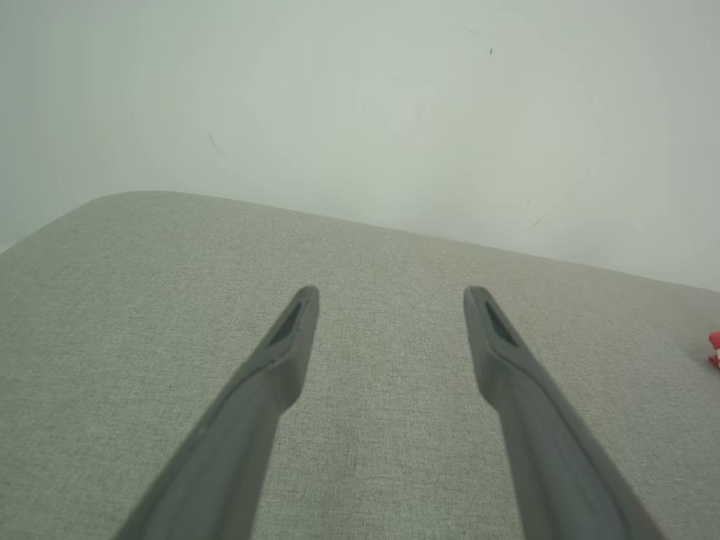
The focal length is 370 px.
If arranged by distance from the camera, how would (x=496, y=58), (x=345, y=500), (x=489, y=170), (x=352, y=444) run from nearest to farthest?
(x=345, y=500) < (x=352, y=444) < (x=496, y=58) < (x=489, y=170)

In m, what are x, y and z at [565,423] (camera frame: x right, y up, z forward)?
(0.036, -0.027, 0.062)

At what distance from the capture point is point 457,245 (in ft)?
1.517

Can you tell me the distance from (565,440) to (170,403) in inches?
8.66

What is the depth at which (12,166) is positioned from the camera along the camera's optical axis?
2.061 feet

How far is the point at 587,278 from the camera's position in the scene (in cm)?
45.8

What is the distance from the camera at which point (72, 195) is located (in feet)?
2.132

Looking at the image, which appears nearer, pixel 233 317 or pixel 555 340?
pixel 233 317

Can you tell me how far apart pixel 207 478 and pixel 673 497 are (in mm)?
291

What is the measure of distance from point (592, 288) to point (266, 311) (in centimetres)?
37.8

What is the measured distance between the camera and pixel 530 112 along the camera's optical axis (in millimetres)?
552

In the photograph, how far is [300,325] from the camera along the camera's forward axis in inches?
3.68

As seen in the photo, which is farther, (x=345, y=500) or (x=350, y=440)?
(x=350, y=440)

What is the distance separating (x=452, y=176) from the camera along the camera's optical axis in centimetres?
60.9

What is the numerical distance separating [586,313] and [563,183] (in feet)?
1.077

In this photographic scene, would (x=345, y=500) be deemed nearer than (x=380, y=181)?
Yes

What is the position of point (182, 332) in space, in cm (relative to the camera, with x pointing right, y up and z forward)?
(-12.2, -4.3, 26.3)

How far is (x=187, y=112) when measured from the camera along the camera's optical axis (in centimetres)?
57.4

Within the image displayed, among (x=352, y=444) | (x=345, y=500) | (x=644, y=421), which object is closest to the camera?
(x=345, y=500)

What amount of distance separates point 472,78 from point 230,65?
1.164ft

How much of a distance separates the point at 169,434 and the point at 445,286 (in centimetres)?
25.2

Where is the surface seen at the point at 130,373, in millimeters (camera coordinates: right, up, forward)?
(-140, -63, 233)

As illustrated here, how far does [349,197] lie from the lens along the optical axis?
0.634m
